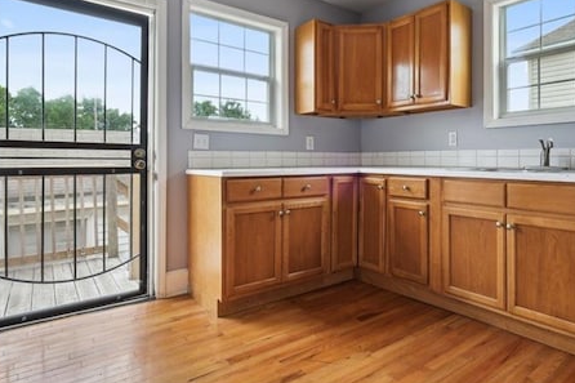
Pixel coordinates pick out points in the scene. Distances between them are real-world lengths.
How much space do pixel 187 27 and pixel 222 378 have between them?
231 centimetres

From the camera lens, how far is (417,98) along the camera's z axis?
3029 mm

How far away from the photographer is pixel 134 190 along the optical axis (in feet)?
9.56

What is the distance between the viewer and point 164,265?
288 cm

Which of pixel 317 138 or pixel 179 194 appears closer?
pixel 179 194

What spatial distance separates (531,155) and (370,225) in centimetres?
121

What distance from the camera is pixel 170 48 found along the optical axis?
2.85m

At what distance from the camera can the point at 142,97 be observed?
2849 mm

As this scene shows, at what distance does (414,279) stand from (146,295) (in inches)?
72.4

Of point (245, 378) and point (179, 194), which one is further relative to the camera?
point (179, 194)

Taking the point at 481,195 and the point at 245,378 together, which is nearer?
the point at 245,378

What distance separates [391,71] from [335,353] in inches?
89.1

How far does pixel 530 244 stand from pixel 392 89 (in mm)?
1705

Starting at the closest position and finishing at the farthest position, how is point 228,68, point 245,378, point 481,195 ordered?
point 245,378, point 481,195, point 228,68

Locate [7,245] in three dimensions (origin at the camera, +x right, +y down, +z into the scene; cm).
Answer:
(-167, 32, 258)

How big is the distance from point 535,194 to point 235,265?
1.75 metres

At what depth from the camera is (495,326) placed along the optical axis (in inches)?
88.5

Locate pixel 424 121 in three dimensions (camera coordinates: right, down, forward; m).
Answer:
(1.17, -0.59, 3.28)

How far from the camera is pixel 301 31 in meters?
3.36

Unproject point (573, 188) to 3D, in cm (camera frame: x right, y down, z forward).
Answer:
(138, -1, 182)

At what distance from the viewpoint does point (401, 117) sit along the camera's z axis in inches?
137

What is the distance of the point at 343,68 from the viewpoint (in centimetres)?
335

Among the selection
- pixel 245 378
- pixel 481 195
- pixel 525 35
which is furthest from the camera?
pixel 525 35
